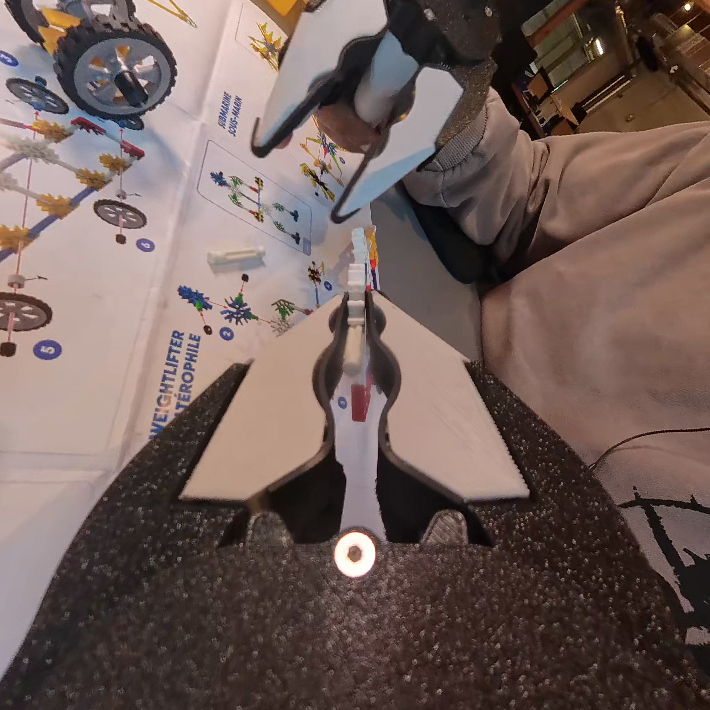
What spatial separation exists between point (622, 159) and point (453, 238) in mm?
181

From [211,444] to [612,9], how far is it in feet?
24.47

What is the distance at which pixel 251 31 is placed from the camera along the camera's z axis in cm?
26.7

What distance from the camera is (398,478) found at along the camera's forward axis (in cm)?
7.3

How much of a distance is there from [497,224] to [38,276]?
400mm

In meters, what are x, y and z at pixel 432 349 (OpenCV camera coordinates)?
(0.023, -0.002, 0.102)

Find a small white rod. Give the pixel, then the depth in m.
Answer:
(236,254), 0.183 m

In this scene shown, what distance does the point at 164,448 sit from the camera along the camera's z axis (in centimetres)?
7.5

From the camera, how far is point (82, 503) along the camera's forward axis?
110 mm

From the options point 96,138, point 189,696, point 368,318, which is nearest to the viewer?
point 189,696

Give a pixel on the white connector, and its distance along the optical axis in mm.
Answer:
(356, 272), 134 mm

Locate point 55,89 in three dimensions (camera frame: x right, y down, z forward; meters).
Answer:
(-0.126, -0.113, 0.145)

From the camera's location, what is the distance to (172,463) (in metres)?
0.07

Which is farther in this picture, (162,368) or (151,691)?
(162,368)

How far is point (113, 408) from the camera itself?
0.403ft

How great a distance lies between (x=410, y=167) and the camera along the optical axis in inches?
6.51

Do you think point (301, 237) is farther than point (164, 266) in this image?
Yes

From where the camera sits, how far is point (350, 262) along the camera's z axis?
0.25m

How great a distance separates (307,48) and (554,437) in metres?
0.17
